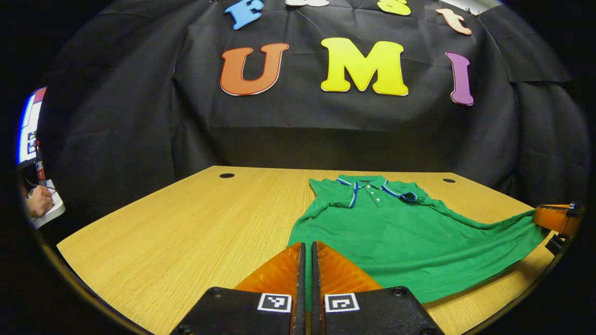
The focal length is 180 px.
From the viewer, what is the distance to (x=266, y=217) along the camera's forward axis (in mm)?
330

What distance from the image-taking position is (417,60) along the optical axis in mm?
471

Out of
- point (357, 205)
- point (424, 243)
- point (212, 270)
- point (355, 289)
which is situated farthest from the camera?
point (357, 205)

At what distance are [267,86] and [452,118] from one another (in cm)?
80.5

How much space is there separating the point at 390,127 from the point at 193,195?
2.337 feet

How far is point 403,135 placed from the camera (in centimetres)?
58.8

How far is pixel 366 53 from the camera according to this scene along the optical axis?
538 millimetres

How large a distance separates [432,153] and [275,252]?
0.727 meters

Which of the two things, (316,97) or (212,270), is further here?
(316,97)

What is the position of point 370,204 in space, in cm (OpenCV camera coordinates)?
(16.5, 9.8, 36.8)

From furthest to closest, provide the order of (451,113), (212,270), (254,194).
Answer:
(451,113)
(254,194)
(212,270)

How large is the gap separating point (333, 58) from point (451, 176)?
0.754m

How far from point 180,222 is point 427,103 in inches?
35.13

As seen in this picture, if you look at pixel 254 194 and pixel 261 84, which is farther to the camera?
pixel 261 84

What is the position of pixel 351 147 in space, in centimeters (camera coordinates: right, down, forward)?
(20.7, -8.8, 64.9)

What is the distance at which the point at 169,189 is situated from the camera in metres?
0.440

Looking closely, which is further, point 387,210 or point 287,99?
point 287,99

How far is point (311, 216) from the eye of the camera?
12.63 inches

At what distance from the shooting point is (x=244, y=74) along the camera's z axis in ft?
2.091

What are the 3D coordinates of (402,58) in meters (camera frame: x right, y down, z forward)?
(0.419, -0.526, 0.492)

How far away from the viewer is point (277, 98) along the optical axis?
650mm

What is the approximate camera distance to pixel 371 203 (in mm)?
376

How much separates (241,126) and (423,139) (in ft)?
2.459
